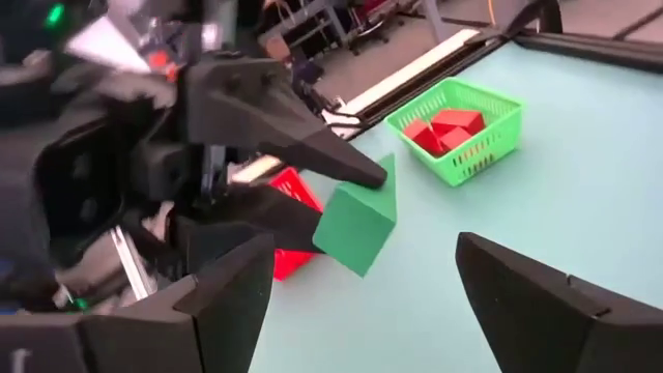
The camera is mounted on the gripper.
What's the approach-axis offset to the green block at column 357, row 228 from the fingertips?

19 mm.

